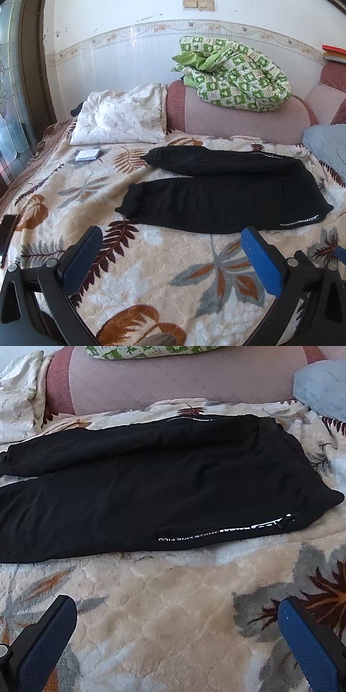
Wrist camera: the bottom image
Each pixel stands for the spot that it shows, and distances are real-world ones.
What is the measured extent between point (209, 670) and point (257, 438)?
317 millimetres

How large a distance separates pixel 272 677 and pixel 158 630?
8.9 centimetres

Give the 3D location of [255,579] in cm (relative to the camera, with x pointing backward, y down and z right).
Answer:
(-19.9, 5.0, 6.8)

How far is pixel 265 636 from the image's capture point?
16.2 cm

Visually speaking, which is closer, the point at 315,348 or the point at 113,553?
the point at 113,553

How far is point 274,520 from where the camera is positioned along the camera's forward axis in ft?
0.787

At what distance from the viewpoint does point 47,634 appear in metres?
0.080

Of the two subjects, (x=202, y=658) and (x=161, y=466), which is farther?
(x=161, y=466)

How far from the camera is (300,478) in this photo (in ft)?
0.925

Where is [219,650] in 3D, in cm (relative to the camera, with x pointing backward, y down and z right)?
(-15.8, 9.1, 3.2)

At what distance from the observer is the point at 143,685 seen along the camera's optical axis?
14.2 cm

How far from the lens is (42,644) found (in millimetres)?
74

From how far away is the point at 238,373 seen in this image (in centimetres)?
53.4

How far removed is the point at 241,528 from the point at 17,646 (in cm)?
20.9

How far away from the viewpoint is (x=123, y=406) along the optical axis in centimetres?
58.4

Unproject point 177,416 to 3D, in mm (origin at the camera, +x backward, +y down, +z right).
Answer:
(-488, -209, 8)

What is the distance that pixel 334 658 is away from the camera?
60 millimetres

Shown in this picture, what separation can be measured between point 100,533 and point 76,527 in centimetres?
3.3

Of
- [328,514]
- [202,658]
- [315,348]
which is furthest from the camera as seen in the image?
[315,348]

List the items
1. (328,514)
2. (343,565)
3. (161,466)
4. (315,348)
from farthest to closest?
(315,348) → (161,466) → (328,514) → (343,565)

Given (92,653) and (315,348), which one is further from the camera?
(315,348)

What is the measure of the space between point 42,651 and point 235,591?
0.504 feet

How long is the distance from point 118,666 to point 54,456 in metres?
0.315
